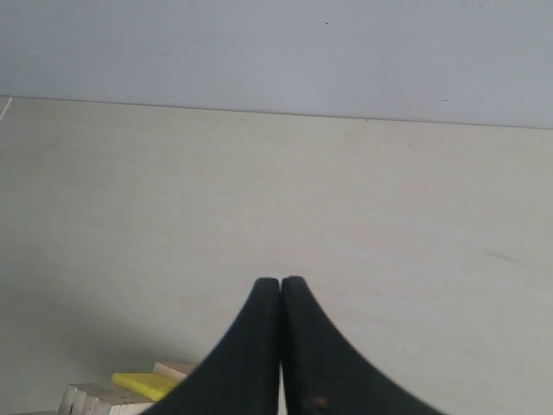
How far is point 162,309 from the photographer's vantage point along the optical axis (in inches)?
22.03

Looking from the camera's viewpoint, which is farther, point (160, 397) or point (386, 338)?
point (386, 338)

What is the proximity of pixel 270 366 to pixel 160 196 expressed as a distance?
0.588 metres

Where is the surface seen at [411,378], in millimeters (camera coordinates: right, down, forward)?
(130, 177, 409)

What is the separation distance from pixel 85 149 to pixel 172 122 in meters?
0.184

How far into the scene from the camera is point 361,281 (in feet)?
1.520

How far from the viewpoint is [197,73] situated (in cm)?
58.6

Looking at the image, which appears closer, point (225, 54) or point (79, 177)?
point (225, 54)

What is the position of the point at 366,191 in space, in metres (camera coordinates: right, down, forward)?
(0.108, 0.000, 0.500)

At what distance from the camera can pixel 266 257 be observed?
0.523 m

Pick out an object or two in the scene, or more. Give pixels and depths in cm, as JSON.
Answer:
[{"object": "yellow cube", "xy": [143, 382], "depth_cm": 37.3}]

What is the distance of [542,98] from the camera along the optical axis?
0.404 m

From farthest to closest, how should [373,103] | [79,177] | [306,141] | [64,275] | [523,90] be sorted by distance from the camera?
1. [79,177]
2. [64,275]
3. [306,141]
4. [373,103]
5. [523,90]

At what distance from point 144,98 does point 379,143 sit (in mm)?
411

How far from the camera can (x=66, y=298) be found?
639 millimetres

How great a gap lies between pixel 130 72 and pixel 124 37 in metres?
0.088

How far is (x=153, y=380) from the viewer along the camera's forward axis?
15.23 inches

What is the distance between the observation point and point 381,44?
1.358 feet
